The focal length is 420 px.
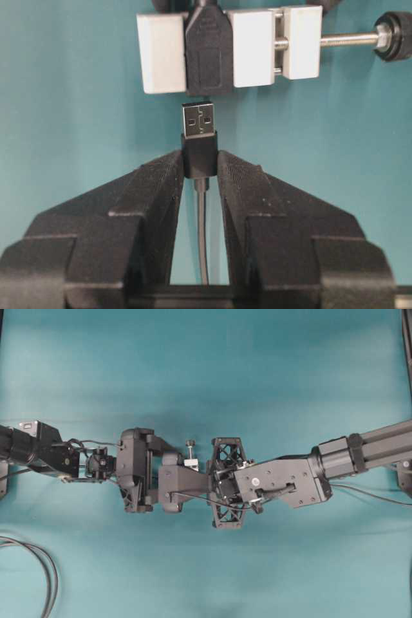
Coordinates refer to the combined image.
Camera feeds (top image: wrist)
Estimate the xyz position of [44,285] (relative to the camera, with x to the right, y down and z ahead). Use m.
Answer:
(-0.027, 0.021, 0.070)

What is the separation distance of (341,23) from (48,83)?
0.121 meters

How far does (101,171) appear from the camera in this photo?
0.178 m

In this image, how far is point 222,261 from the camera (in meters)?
0.204

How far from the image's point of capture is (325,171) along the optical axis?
0.197 m

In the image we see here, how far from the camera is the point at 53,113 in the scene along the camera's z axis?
165 millimetres

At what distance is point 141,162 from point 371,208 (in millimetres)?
116

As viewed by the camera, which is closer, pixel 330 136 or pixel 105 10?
pixel 105 10

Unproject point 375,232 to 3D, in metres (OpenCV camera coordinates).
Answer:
(0.088, 0.037, 0.213)

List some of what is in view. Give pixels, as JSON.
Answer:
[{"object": "USB cable", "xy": [198, 155]}, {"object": "white block", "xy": [161, 54]}, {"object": "black female connector", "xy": [209, 58]}]

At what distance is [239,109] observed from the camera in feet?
0.577

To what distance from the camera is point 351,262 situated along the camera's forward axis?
0.076m

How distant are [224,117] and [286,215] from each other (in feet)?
0.306

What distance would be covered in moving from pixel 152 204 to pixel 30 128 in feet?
0.291

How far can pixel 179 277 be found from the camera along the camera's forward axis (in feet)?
0.669

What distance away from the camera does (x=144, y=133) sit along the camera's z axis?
17.6cm

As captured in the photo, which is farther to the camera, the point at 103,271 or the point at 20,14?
the point at 20,14

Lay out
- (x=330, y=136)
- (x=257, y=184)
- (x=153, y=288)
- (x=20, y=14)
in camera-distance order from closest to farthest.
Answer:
(x=153, y=288) < (x=257, y=184) < (x=20, y=14) < (x=330, y=136)
